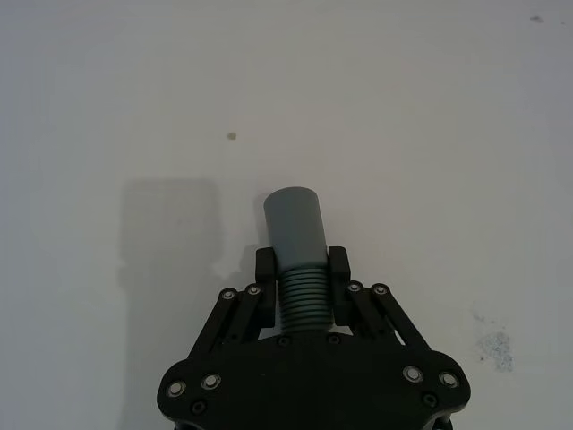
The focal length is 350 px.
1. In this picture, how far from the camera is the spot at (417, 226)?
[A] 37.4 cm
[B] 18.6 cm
B
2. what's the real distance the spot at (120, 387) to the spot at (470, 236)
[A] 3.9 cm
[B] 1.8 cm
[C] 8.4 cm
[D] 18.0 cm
D
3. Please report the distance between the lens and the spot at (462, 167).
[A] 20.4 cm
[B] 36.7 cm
A
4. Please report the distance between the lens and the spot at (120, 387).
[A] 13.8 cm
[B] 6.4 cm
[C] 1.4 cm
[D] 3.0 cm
A
